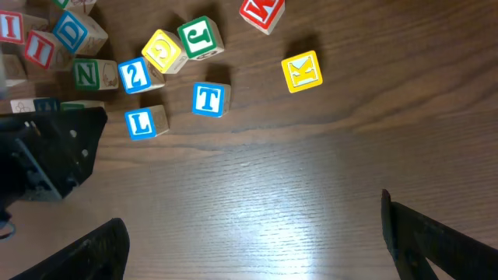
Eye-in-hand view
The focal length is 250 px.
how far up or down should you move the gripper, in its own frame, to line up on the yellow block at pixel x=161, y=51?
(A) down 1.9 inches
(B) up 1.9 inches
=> (B)
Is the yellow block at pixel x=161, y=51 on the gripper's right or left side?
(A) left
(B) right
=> (A)
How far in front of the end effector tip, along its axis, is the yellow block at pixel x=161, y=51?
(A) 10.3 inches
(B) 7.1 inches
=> (B)
